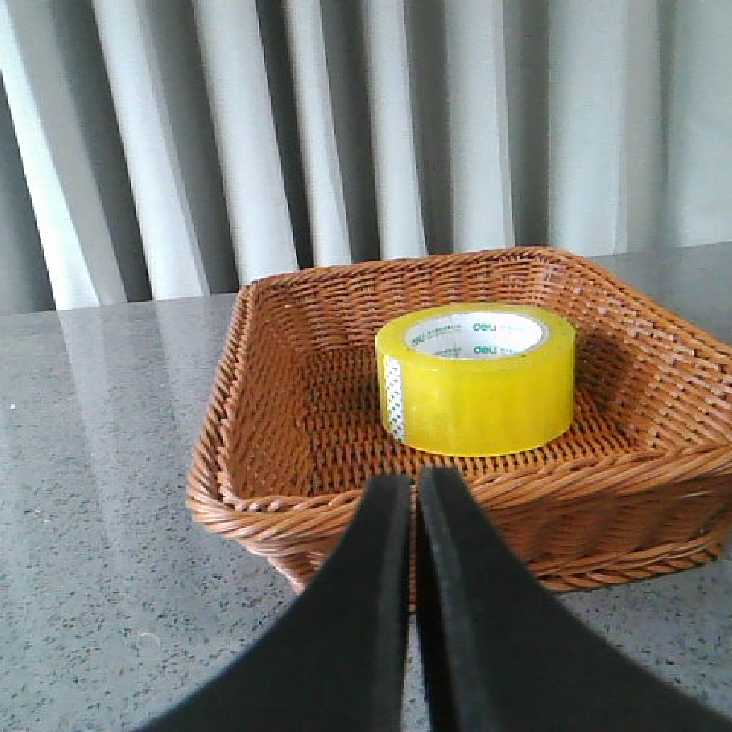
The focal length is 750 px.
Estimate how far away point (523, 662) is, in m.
0.066
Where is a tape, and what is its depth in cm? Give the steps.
Location: (475, 374)
Edges: (378, 380), (572, 380)
Span in pixels = 572 − 378 = 194 px
Physical span ≈ 10.1 cm
Depth = focal length × physical span / span in pixels = 750 × 10.1 / 194 = 39.0 cm
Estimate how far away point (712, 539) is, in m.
0.297
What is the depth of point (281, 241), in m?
0.747
